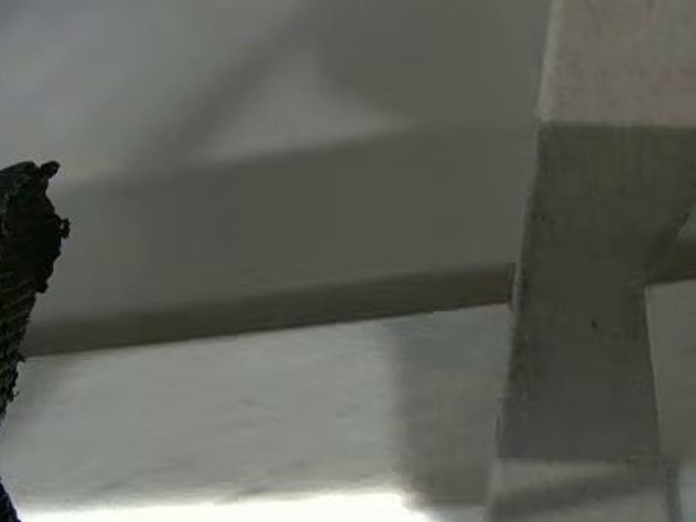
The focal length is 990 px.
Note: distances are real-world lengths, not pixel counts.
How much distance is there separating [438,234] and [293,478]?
0.09 metres

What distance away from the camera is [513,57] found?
288mm

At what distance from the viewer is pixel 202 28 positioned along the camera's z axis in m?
0.35

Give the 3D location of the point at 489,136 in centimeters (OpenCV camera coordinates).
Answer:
(3.7, -3.3, 26.2)

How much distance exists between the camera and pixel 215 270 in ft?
0.80

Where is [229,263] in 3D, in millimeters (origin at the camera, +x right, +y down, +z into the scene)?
(-30, 0, 246)

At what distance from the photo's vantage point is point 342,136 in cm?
27.7

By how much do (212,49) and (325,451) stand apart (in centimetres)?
20.9

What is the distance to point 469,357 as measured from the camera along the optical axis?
167 mm

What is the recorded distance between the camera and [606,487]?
14.6 cm

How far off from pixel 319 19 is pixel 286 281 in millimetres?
134

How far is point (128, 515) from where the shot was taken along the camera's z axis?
16.5 cm

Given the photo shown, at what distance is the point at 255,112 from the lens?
0.30 m

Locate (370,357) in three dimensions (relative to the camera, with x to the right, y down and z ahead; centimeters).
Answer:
(0.4, 1.7, 17.2)

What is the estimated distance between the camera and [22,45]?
1.260ft
